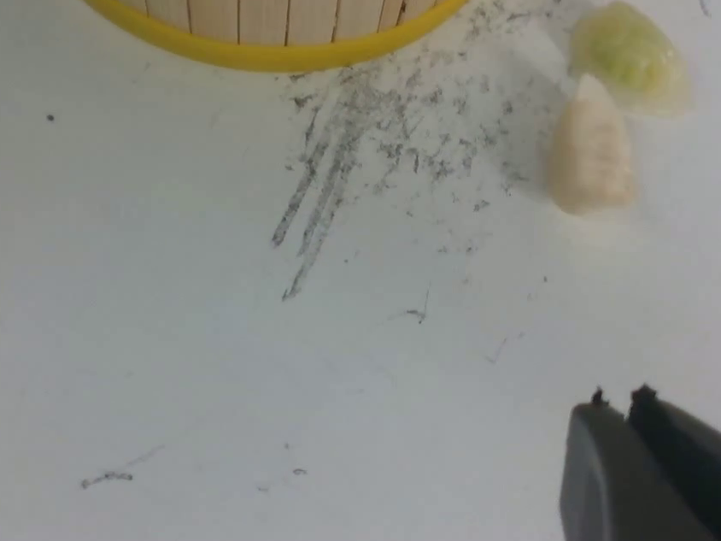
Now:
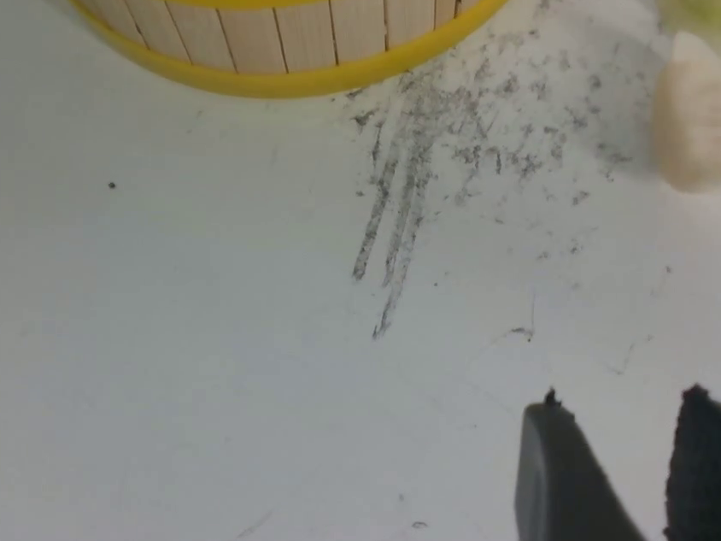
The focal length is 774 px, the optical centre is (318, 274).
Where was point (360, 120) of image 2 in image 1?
[298, 102]
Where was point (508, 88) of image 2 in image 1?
[434, 99]
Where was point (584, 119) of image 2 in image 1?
[494, 138]
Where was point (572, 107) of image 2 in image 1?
[486, 126]
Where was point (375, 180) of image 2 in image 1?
[305, 159]
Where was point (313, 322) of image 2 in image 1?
[227, 277]
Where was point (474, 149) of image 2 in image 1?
[397, 147]
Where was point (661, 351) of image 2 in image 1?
[530, 347]
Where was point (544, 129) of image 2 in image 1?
[459, 140]
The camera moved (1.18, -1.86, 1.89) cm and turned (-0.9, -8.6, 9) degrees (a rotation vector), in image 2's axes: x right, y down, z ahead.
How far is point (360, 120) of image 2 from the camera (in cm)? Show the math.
Same point in image 1: (298, 102)
Lens distortion: small
With the camera's turn undone = (298, 102) rotated by (0.9, 8.6, -9) degrees = (386, 85)
Disparity in y = 85 - 120 = -35 px
Pixels from centre = 85 - 274 = -189 px
Depth = (focal length * move down - pixels from centre * move ahead) / disparity = (774 * (-1.86) - (-189) * 1.89) / (-35) = (-1439.64 - (-357.21)) / (-35) = -1082.43 / (-35) = 30.9 cm
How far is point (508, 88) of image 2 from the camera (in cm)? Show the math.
Same point in image 1: (434, 99)
Lens distortion: small
With the camera's turn undone = (434, 99) rotated by (0.9, 8.6, -9) degrees = (525, 54)
Disparity in y = 54 - 88 = -34 px
Pixels from centre = 54 - 274 = -220 px
Depth = (focal length * move down - pixels from centre * move ahead) / disparity = (774 * (-1.86) - (-220) * 1.89) / (-34) = (-1439.64 - (-415.8)) / (-34) = -1023.84 / (-34) = 30.1 cm
